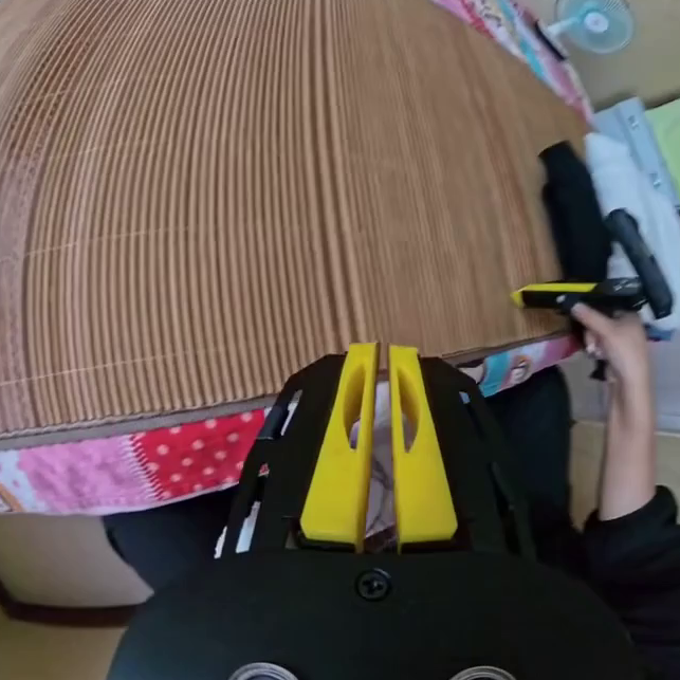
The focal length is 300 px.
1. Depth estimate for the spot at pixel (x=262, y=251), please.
The depth of the spot at pixel (x=262, y=251) is 22.7 cm.
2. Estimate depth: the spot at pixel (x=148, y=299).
The picture puts the spot at pixel (x=148, y=299) at a depth of 19.6 cm.
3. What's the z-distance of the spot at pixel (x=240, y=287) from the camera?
In camera coordinates, the spot at pixel (x=240, y=287) has a depth of 22.1 cm.
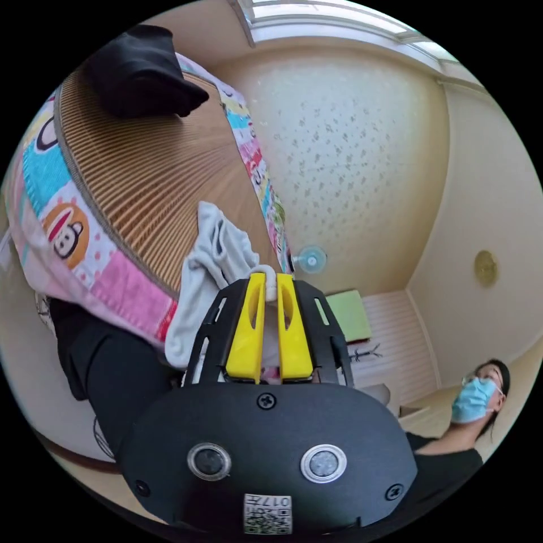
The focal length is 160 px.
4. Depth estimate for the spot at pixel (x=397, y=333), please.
The depth of the spot at pixel (x=397, y=333) is 250.2 cm.
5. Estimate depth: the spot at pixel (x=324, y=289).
The picture puts the spot at pixel (x=324, y=289) at a depth of 288.0 cm.
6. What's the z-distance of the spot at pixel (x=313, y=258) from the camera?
In camera coordinates, the spot at pixel (x=313, y=258) has a depth of 202.5 cm.
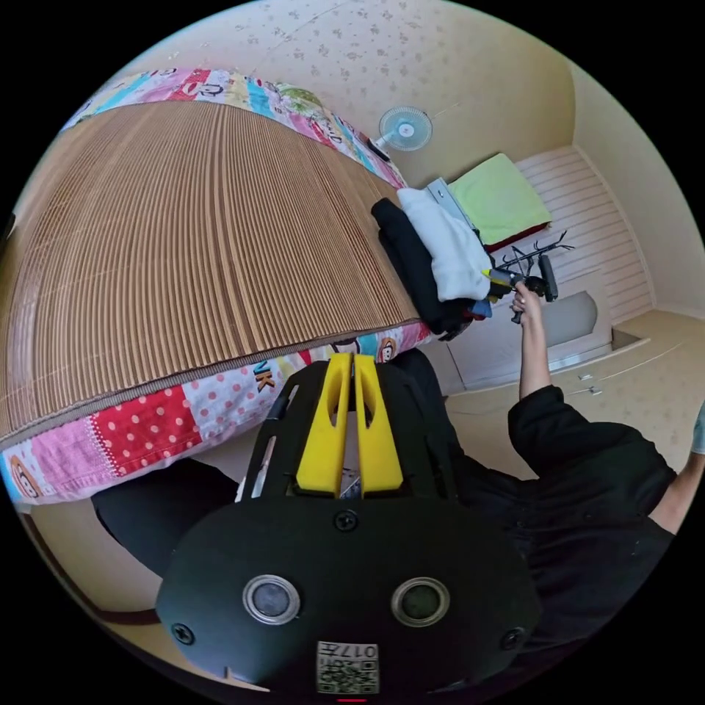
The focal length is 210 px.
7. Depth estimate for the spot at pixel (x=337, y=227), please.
The depth of the spot at pixel (x=337, y=227) is 45.1 cm.
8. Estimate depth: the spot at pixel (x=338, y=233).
The picture puts the spot at pixel (x=338, y=233) at a depth of 44.6 cm.
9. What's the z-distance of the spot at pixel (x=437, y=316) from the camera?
In camera coordinates, the spot at pixel (x=437, y=316) has a depth of 58.0 cm.
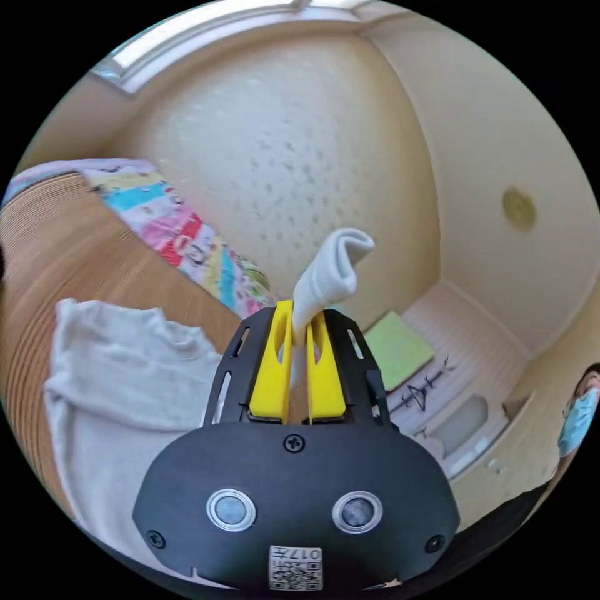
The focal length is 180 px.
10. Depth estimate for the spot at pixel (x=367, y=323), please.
The depth of the spot at pixel (x=367, y=323) is 265.4 cm.
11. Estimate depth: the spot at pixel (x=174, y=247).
The picture puts the spot at pixel (x=174, y=247) at a depth of 66.0 cm.
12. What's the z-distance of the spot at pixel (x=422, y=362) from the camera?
In camera coordinates, the spot at pixel (x=422, y=362) has a depth of 208.2 cm.
